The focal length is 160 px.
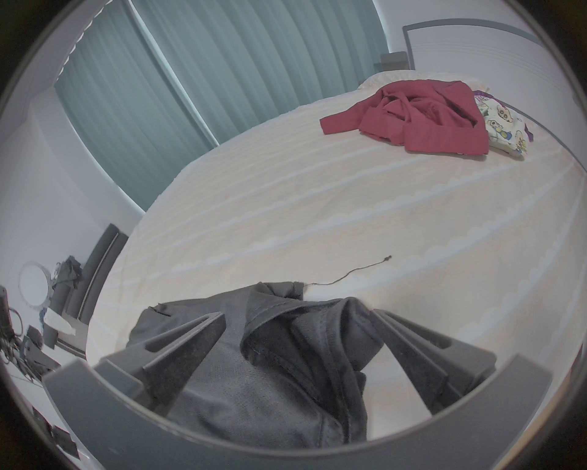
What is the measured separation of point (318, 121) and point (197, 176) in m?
0.570

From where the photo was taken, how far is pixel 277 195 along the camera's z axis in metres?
0.264

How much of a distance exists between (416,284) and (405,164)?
18.6cm

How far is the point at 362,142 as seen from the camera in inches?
11.24

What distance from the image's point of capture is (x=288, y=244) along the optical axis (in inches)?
7.39

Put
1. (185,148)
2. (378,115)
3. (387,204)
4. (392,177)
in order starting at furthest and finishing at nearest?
(185,148) → (378,115) → (392,177) → (387,204)

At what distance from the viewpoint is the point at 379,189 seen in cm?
18.9

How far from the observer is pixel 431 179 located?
0.165 m

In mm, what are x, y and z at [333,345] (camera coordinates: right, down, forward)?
(26, 72, 90)

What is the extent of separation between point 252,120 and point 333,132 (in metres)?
1.219

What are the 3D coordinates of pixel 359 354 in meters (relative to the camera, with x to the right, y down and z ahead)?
(0.046, 0.083, 0.090)

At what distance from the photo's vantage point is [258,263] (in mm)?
187

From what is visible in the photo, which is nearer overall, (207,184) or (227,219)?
(227,219)

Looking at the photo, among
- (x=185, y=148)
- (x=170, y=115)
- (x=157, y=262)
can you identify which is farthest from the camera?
(x=185, y=148)

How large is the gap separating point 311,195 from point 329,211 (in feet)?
0.158

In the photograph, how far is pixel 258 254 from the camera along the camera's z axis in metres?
0.196

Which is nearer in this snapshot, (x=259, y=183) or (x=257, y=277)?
(x=257, y=277)

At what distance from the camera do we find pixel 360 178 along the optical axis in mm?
215

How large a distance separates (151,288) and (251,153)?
1.621 feet

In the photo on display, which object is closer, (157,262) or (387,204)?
(387,204)

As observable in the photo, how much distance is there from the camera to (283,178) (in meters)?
0.295

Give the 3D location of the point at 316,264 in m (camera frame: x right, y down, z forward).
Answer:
(0.024, 0.030, 0.158)

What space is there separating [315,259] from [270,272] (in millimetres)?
52
